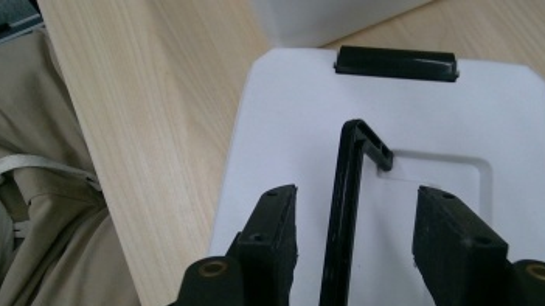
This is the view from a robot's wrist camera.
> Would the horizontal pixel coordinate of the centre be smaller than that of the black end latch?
Yes.
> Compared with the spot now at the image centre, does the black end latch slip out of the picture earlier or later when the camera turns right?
Later.
